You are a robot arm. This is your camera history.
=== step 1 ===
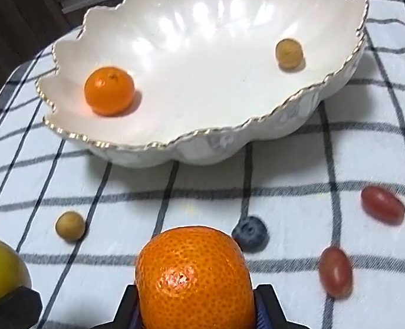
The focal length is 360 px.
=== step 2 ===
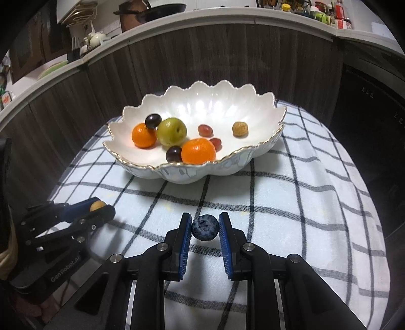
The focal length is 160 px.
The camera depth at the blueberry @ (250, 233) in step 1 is 0.212 m.
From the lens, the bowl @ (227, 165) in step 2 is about 0.146 m away.
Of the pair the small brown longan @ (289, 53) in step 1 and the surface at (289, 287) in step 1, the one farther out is the small brown longan @ (289, 53) in step 1.
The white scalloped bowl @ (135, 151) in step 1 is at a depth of 0.216 m.
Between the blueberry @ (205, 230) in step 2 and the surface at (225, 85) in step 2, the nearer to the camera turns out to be the blueberry @ (205, 230) in step 2.
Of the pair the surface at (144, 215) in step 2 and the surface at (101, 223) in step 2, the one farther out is the surface at (144, 215) in step 2.
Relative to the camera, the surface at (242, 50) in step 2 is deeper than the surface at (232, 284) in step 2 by 0.367 m.
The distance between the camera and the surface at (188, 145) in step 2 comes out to 0.194 m.
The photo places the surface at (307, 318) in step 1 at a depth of 0.180 m.
